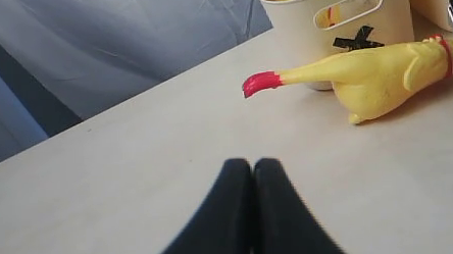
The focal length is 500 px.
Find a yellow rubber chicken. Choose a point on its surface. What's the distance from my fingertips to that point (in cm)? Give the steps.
Where the fingertips would meet: pixel (256, 193), depth: about 12.0 cm
Yellow rubber chicken: pixel (373, 80), depth: about 52.4 cm
Ahead = object depth - fingertip depth = 52.4 - 12.0 = 40.4 cm
Right of the fingertips: about 12.8 cm
Down from the fingertips: about -1.0 cm
Straight-line distance = sqrt(ahead^2 + right^2 + down^2) = sqrt(40.4^2 + 12.8^2 + (-1.0)^2) = 42.4 cm
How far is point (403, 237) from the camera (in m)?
0.442
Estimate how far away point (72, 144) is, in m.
0.759
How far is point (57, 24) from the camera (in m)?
0.959
